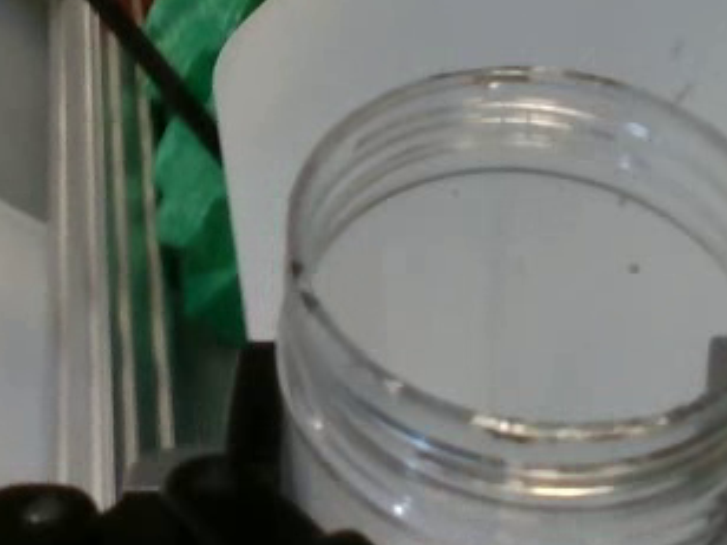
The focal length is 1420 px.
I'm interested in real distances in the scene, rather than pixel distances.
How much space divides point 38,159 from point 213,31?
0.528 ft

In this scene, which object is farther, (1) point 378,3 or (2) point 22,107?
(2) point 22,107

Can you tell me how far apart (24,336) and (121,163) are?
0.484 ft

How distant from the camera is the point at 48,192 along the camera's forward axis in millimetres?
991

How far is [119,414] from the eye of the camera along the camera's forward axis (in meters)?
0.825

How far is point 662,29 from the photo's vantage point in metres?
0.617

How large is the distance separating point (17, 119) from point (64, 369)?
0.253 metres

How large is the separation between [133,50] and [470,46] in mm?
245

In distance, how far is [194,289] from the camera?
37.06 inches

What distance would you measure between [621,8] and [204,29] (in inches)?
17.26

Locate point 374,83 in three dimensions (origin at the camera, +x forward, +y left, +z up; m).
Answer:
(0.743, -0.006, 0.099)

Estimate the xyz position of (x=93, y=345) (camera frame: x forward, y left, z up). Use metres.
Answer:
(0.857, 0.163, -0.045)

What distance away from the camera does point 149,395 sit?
33.68 inches

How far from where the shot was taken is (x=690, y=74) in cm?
59.5

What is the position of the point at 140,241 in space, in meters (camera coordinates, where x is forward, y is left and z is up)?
(0.939, 0.148, 0.020)

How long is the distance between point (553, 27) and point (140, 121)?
1.454 feet

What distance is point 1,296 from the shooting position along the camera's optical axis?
2.996 ft

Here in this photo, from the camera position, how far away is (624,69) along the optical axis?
0.623m

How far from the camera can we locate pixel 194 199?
92.3 cm
